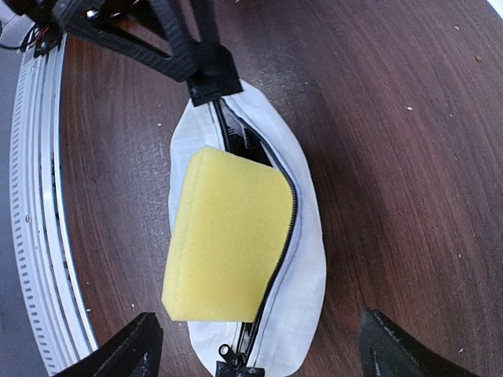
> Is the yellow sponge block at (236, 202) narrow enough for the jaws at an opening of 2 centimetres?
No
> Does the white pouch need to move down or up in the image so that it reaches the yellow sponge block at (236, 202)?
up
